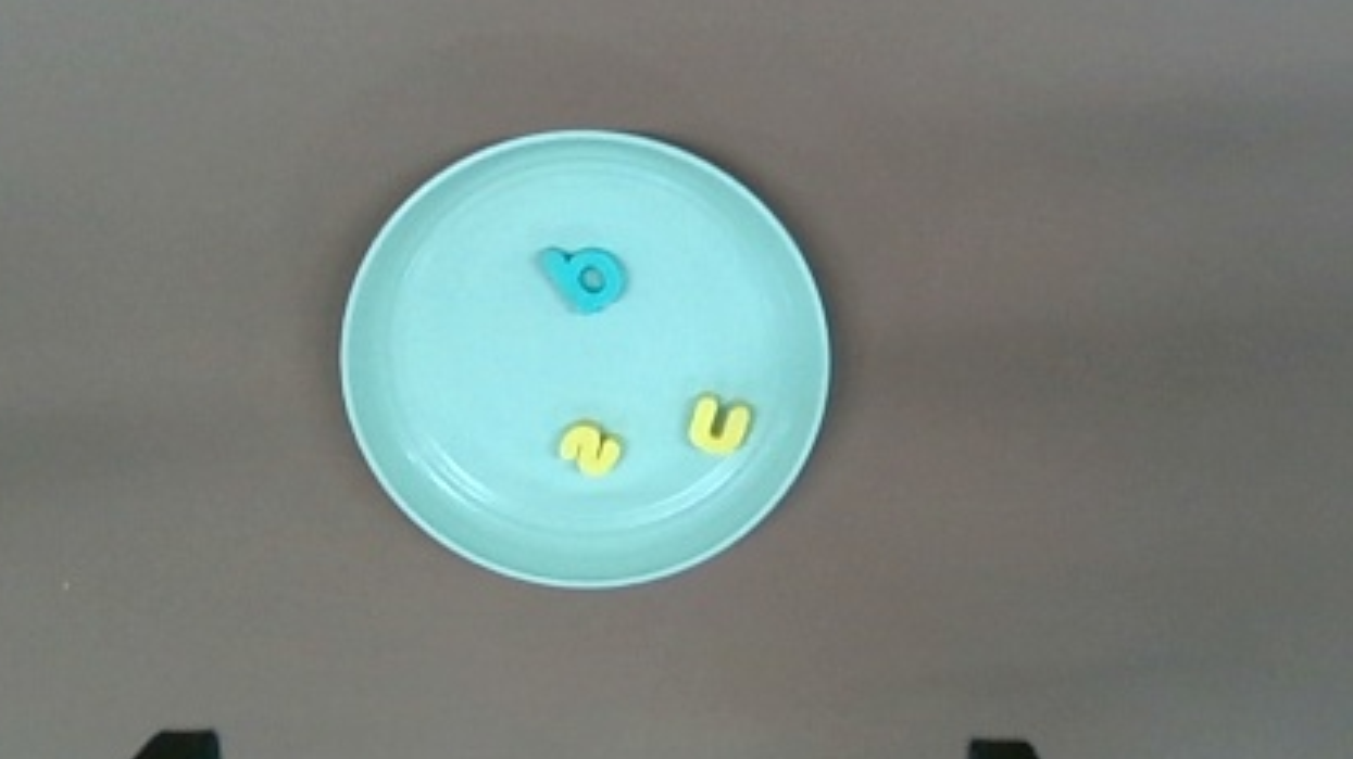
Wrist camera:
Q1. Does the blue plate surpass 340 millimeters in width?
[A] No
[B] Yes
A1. A

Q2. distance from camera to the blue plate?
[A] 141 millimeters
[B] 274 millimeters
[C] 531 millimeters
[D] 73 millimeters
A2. C

